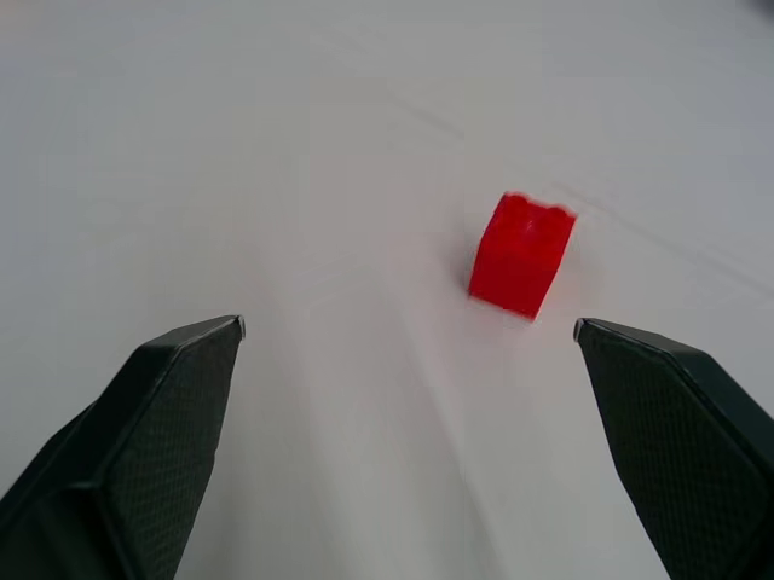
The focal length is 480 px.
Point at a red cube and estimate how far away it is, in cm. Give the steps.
Pixel: (523, 255)
Edges: (497, 305), (541, 203)
Span in pixels = sqrt((541 - 497)^2 + (305 - 203)^2) = 111 px
Physical span: about 4.6 cm
Distance = focal length * physical span / span in pixels = 480 * 4.6 / 111 = 19.9 cm
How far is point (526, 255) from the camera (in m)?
0.187
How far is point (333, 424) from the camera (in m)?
0.176
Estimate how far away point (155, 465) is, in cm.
6.3
